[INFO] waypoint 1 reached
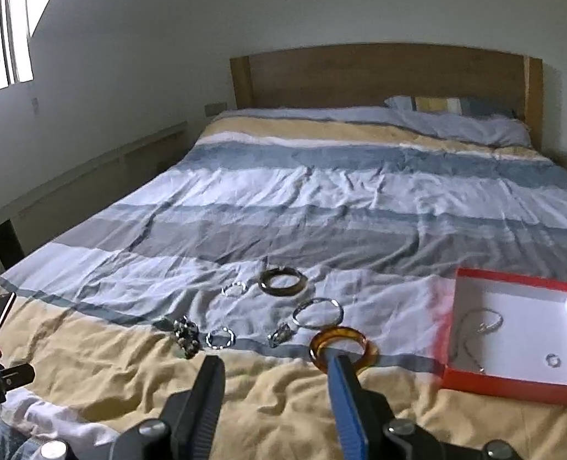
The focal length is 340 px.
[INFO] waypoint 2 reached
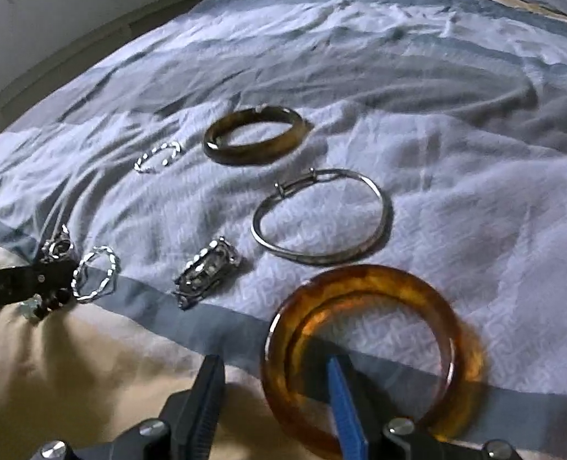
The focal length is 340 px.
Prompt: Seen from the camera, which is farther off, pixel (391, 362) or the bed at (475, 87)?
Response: the bed at (475, 87)

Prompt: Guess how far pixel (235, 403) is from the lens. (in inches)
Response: 4.4 inches

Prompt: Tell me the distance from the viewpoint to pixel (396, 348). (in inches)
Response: 4.6 inches

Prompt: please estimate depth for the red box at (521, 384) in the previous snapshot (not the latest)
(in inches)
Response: 10.7 inches

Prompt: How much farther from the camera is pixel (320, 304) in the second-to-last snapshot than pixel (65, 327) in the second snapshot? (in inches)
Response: 13.2 inches

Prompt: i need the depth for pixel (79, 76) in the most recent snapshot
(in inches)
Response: 26.8 inches

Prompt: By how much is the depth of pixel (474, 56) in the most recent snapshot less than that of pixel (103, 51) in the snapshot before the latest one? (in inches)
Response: 46.4 inches

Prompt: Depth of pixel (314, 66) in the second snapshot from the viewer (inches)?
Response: 12.7 inches

